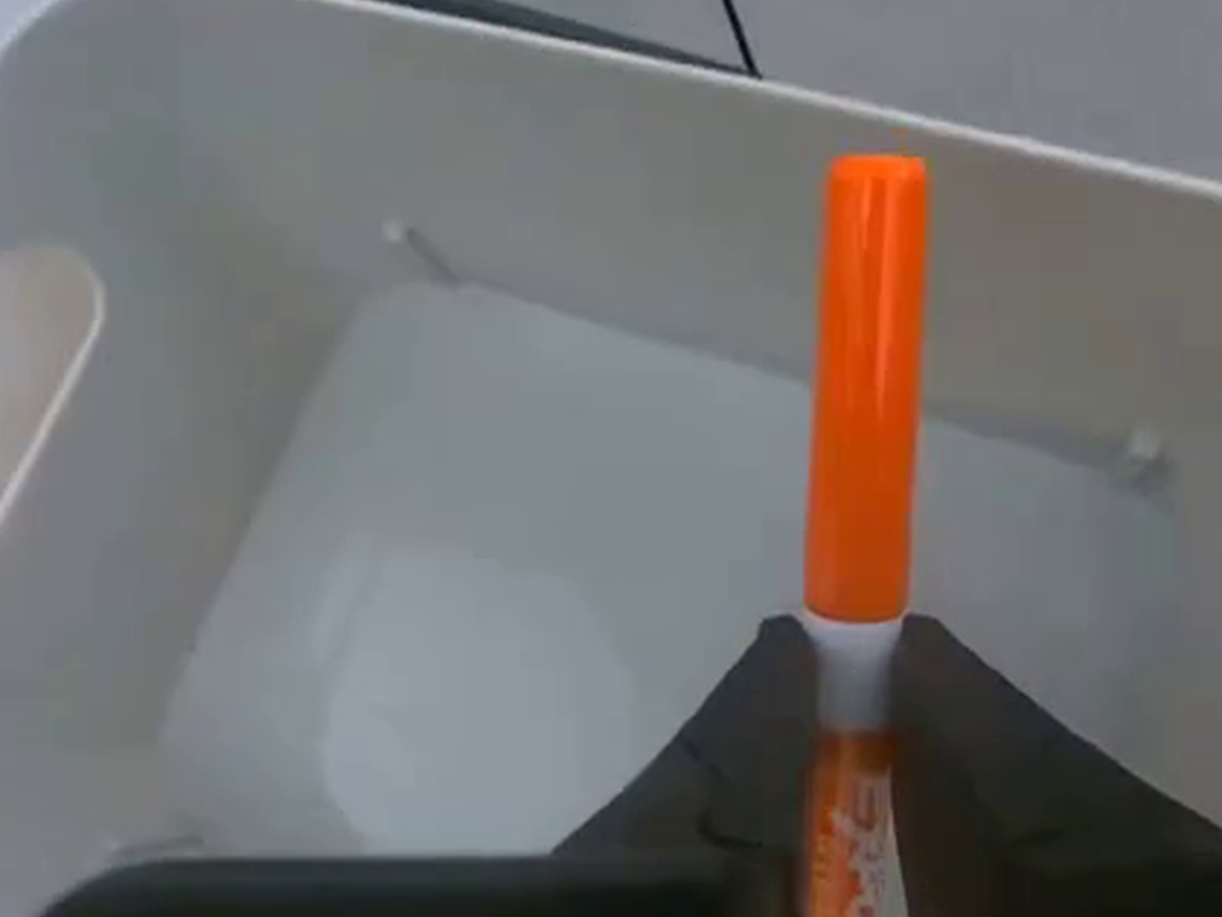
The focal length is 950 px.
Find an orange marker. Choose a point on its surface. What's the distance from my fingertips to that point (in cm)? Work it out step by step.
Where the fingertips would meet: pixel (845, 660), depth ≈ 10.9 cm
Orange marker: pixel (856, 583), depth ≈ 9.5 cm
Forward = object depth − fingertip depth = 9.5 − 10.9 = -1.4 cm
Right of the fingertips ≈ 0.0 cm
Down from the fingertips ≈ -1.0 cm
Straight-line distance = √(forward² + right² + down²) = √((-1.4)² + 0.0² + (-1.0)²) = 1.7 cm
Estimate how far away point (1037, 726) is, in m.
0.08
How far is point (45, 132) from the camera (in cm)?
12.4
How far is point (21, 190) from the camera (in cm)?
12.4
